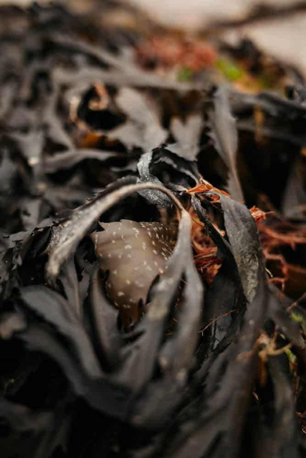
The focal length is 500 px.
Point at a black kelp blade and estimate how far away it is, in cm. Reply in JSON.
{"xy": [226, 139], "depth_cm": 21.7}
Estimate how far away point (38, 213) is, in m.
0.211
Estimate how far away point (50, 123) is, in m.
0.262
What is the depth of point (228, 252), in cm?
16.5
